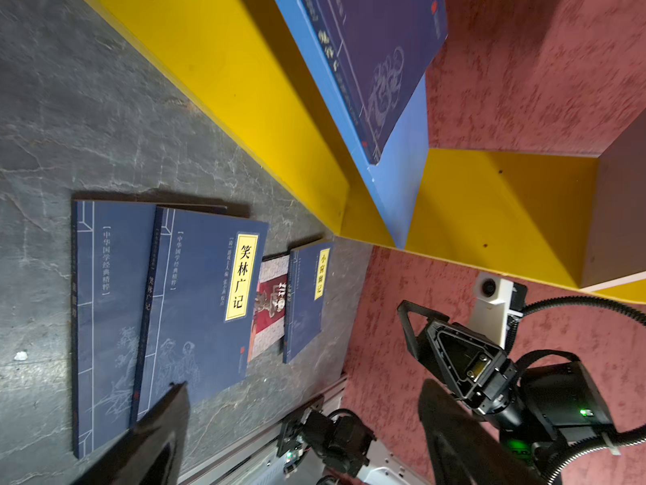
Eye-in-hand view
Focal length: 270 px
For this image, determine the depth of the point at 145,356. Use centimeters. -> Around 22.2cm.
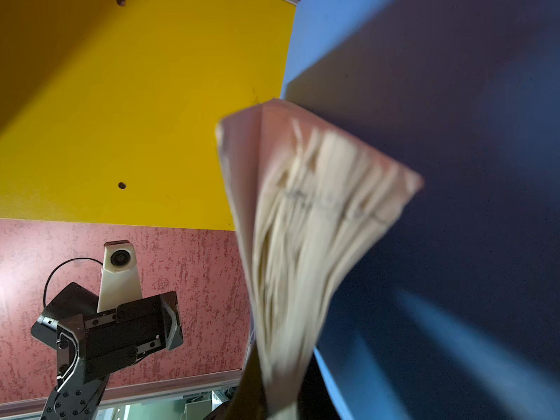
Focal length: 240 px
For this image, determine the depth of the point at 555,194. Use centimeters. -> Around 4.9cm.
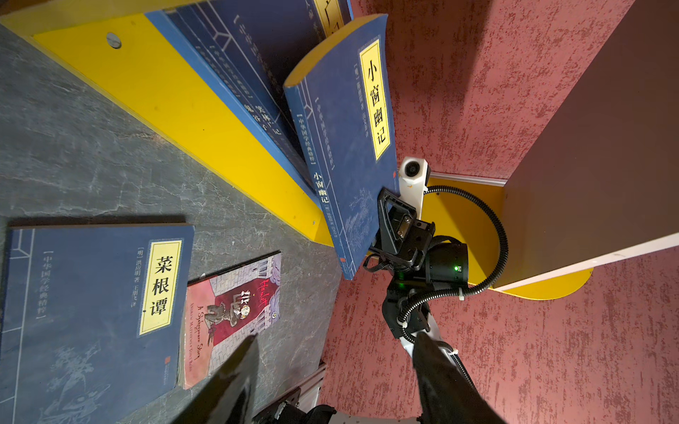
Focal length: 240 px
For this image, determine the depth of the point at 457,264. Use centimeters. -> Around 32.4cm.
